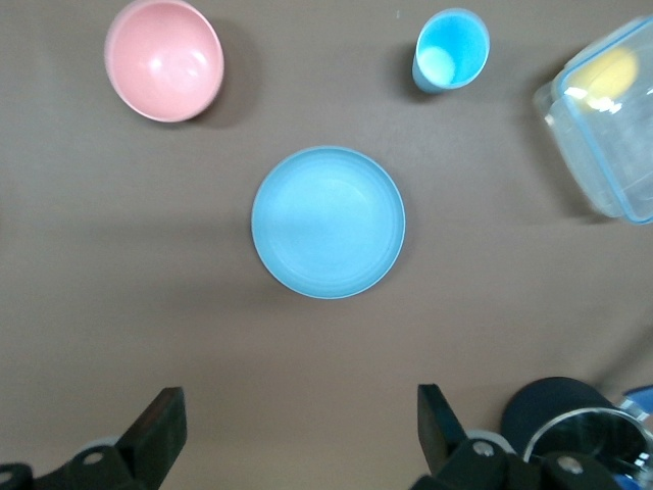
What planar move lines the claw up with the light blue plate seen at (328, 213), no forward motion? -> Slide 1.3 cm to the right and 6.0 cm up.
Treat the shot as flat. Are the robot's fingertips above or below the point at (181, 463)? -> The robot's fingertips appear above the point at (181, 463) in the shot.
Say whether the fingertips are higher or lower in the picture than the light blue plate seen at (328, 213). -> In the picture, the fingertips appear lower than the light blue plate seen at (328, 213).
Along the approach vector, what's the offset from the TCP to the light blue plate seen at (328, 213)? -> Something like 37.7 cm.
